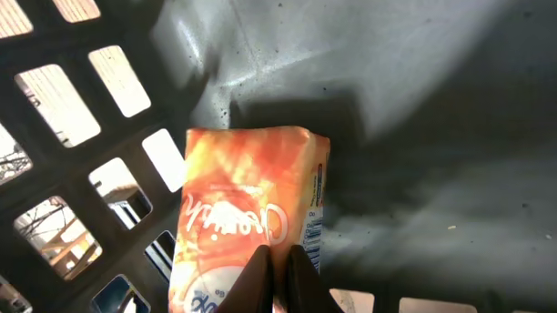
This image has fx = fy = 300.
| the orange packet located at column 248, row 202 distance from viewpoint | 3.6 inches. |
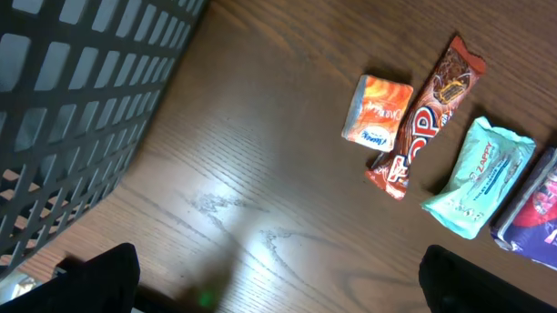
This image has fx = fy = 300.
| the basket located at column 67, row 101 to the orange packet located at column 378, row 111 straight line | 10.6 inches. |
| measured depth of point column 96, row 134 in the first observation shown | 4.0 inches. |
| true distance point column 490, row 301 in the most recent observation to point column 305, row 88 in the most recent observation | 11.8 inches. |
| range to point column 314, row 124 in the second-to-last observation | 4.5 inches. |
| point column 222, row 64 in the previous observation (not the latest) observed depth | 4.6 inches. |
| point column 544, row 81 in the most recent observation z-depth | 12.7 inches. |
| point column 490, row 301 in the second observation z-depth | 2.6 inches. |
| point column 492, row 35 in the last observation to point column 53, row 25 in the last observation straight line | 15.3 inches. |
